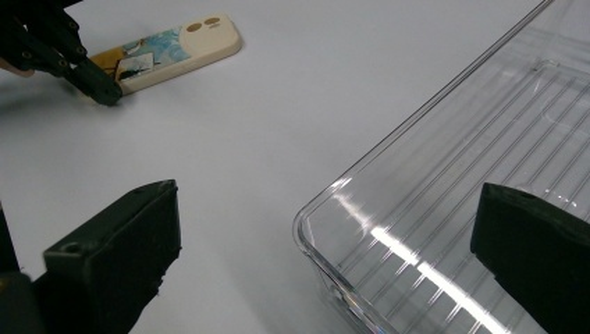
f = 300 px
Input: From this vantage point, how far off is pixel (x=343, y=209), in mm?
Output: ~191 mm
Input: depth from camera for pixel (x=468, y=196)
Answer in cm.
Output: ~18.1 cm
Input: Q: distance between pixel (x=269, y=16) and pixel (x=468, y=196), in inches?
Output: ~11.2 in
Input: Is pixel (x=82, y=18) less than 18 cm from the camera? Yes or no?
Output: no
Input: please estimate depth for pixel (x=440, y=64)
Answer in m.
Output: ~0.253 m
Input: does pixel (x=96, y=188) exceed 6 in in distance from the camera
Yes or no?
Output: yes
